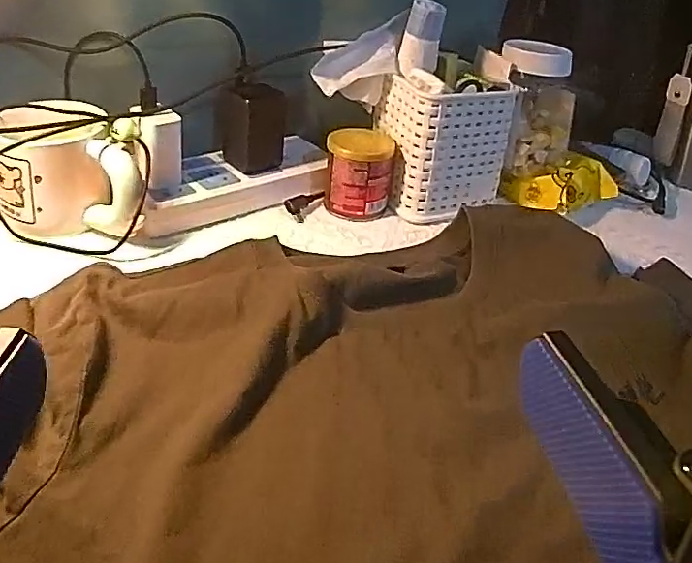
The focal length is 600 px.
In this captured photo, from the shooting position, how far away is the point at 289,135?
51.7 centimetres

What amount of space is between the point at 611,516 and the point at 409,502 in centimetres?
21.1

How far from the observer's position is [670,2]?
63.0cm

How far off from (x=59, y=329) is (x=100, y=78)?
23.8cm

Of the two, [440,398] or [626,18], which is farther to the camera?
[626,18]

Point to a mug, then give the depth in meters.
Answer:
[47,171], 0.385 meters

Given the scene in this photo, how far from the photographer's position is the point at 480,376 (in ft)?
1.148

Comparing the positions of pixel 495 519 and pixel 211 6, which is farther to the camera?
pixel 211 6

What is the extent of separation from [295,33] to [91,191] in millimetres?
210

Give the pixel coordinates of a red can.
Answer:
[360,172]

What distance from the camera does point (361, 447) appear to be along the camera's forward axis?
301mm

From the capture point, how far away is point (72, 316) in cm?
31.3

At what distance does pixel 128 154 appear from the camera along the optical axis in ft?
1.291

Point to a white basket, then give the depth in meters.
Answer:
(445, 151), 0.469 meters

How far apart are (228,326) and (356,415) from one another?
96mm

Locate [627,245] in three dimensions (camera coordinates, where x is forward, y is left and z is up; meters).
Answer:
(0.495, -0.253, 0.023)

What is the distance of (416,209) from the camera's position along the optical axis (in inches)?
19.52

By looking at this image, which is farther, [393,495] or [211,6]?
[211,6]

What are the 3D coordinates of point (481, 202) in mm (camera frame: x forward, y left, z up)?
(520, -121, 68)

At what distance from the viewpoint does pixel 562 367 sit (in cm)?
9.9

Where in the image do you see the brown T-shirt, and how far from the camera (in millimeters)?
(290, 461), 289 millimeters
